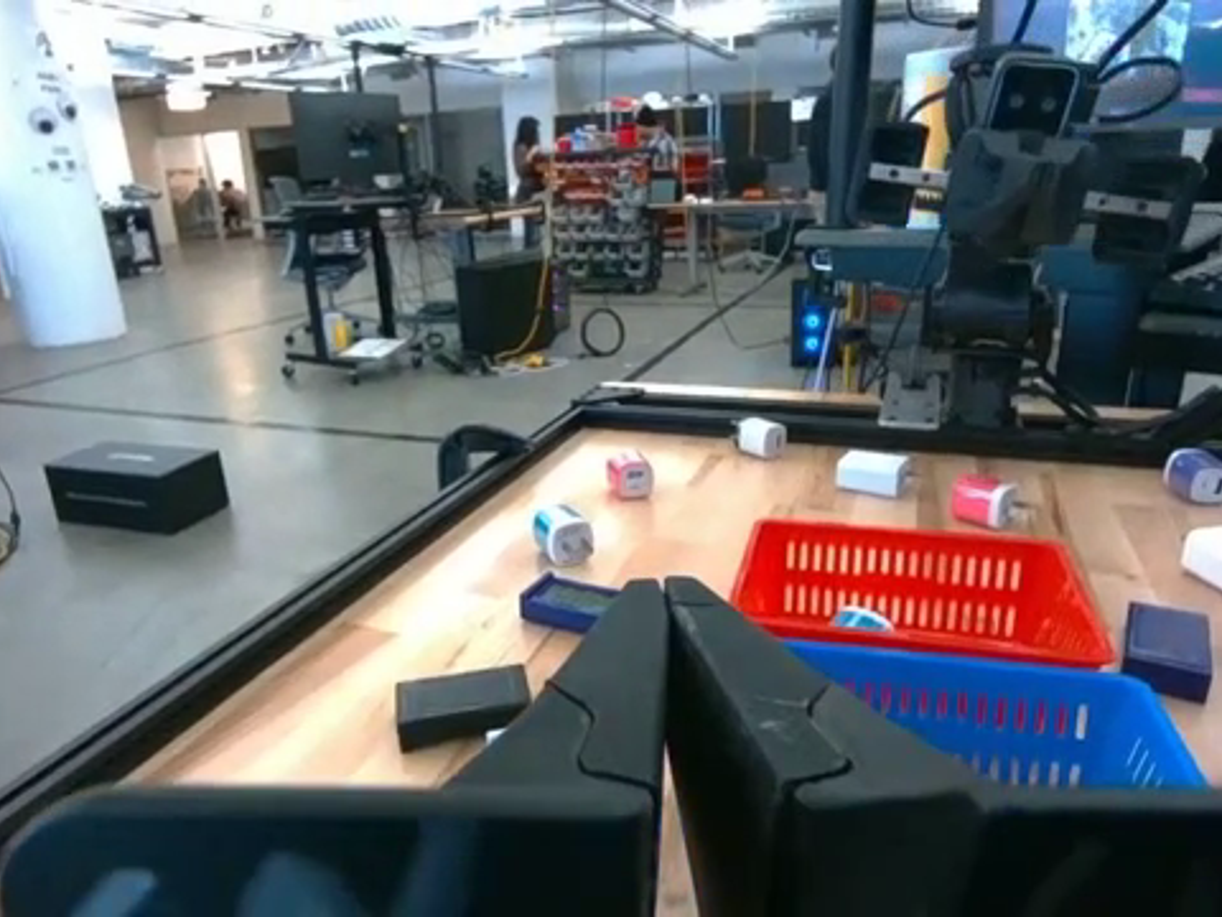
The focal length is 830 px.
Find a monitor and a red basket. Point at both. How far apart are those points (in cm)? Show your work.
Monitor: at (344, 123), depth: about 365.6 cm
Red basket: at (978, 594), depth: about 43.0 cm
Gap in the image plane: about 204.9 cm
Depth gap = 365.6 - 43.0 = 322.6 cm
Distance = sqrt(gap in the image plane^2 + depth gap^2) = sqrt(204.9^2 + 322.6^2) = 382.2 cm
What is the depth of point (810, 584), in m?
0.453
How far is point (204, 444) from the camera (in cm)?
347.7
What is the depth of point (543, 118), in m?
4.981
